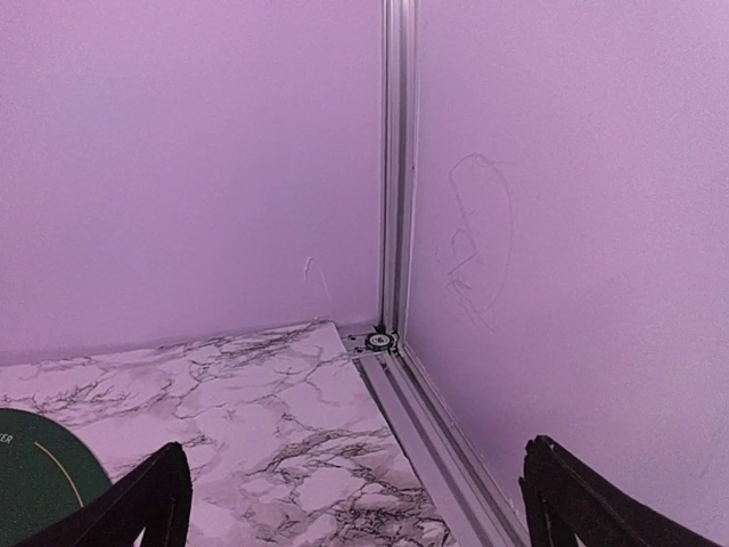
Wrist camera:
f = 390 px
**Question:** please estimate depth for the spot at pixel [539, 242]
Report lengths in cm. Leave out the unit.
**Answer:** 26.0

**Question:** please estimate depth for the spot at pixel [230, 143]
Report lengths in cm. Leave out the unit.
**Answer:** 40.4

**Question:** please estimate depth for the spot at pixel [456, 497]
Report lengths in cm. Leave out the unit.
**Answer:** 30.1

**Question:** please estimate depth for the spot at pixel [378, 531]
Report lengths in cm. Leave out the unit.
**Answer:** 25.4

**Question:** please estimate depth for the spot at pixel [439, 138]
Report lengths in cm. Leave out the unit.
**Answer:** 37.4

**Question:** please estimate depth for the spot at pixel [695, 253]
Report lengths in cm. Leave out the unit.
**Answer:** 14.0

